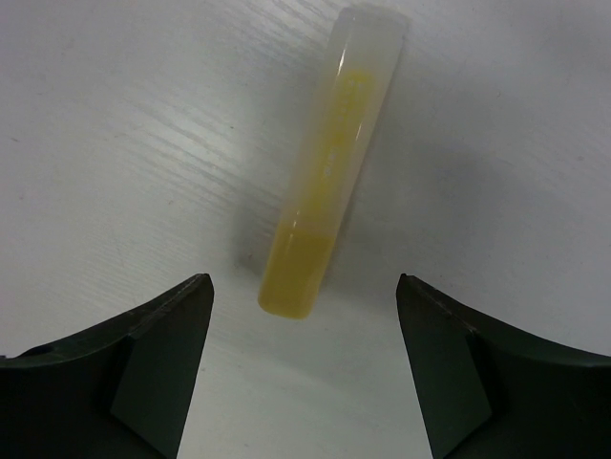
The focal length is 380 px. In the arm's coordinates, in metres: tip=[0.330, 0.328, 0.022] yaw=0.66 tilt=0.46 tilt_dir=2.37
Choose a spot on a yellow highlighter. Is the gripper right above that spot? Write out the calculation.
Yellow highlighter: at (366, 42)
Where the gripper would land: (304, 268)
Error right in the image: about 0.022 m
Error up in the image: about 0.085 m
Image right, in the arm's axes = (cos(yaw), sin(yaw)) = (cos(0.66), sin(0.66)) = (0.790, 0.613)
Image up, in the arm's axes = (-sin(yaw), cos(yaw)) = (-0.613, 0.790)
Move = error right * image right + error up * image up = 0.022 * (0.790, 0.613) + 0.085 * (-0.613, 0.790) = (-0.035, 0.081) m
New position = tip + move = (0.330, 0.328) + (-0.035, 0.081) = (0.295, 0.409) m
Distance to move = sqrt((-0.035)^2 + 0.081^2) = 0.088 m
Lined up (within 0.02 m)? 0.088 >= 0.02, so no
